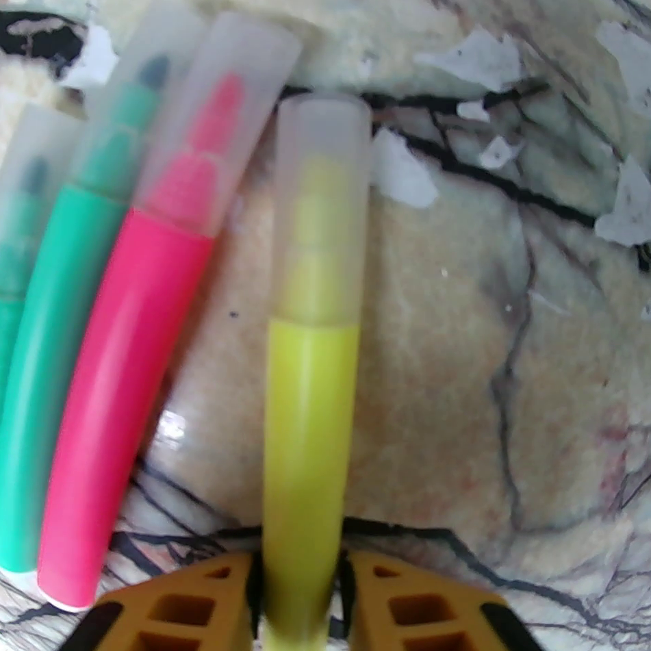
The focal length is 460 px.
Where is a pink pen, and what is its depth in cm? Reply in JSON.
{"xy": [206, 134], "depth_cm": 6.9}
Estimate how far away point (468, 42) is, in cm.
7.4
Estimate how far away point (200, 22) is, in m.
0.07
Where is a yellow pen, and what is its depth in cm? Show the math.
Location: (322, 170)
Opposite edges: (267, 371), (355, 375)
Size in pixels = √((355 − 267)² + (375 − 371)²) = 88 px
Real size ≈ 1.4 cm
Distance from the camera = focal length × real size / size in pixels = 460 × 1.4 / 88 = 7.3 cm
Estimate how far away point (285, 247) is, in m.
0.07
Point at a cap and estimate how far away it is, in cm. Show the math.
Location: (324, 131)
Opposite edges: (275, 207), (366, 210)
Size in pixels = √((366 − 275)² + (210 − 207)²) = 91 px
Real size ≈ 1.4 cm
Distance from the camera = focal length × real size / size in pixels = 460 × 1.4 / 91 = 7.1 cm
